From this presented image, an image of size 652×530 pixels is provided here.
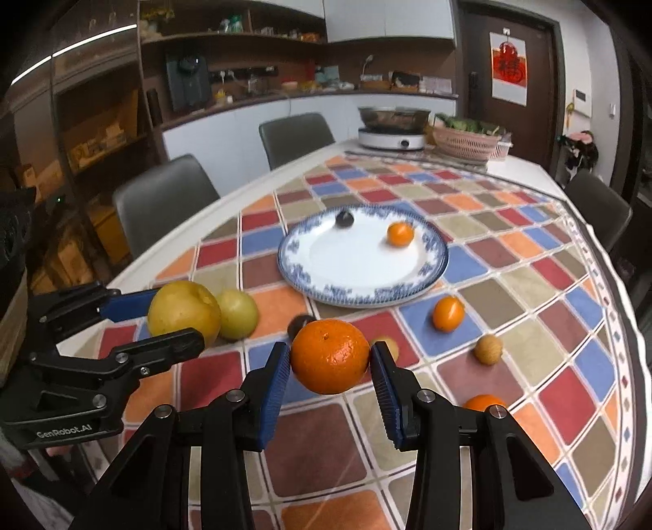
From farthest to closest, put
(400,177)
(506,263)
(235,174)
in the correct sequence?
(235,174) > (400,177) > (506,263)

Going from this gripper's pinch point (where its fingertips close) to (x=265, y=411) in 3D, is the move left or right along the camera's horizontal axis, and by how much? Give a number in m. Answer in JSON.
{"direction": "left", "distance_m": 0.023}

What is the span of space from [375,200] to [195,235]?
1.107 ft

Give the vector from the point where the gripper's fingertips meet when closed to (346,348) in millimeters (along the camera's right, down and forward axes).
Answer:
(6, -5, -16)

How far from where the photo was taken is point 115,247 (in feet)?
2.413

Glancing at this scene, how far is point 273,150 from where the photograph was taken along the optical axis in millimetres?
828

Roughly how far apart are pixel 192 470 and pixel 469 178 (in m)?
0.735

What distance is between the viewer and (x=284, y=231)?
383 mm

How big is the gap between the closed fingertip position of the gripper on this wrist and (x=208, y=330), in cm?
7.0

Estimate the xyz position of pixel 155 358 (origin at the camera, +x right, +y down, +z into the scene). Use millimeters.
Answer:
(-82, 36, 93)

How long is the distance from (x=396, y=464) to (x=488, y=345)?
0.397 ft

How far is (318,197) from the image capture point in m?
0.470

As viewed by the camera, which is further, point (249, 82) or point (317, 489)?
point (249, 82)

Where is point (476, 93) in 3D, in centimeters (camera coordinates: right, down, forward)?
(125.3, -160.9, 142.2)

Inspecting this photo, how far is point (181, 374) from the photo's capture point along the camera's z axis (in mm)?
204

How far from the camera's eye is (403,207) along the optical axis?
1.349 ft

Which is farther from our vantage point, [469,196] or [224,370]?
[469,196]

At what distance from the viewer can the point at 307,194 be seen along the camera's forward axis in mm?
489

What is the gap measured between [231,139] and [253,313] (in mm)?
1095

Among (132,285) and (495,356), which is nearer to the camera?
(495,356)

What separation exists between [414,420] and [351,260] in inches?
9.75

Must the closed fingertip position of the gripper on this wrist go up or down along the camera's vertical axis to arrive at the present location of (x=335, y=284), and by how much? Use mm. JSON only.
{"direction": "up", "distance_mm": 32}

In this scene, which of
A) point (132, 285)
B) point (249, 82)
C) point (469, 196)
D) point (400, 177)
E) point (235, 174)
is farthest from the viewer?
point (249, 82)

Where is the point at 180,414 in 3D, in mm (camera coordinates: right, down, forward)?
(-52, 47, 68)

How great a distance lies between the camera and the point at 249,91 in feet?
4.118

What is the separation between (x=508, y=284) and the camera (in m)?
0.253

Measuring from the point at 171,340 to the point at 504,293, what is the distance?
31.6cm
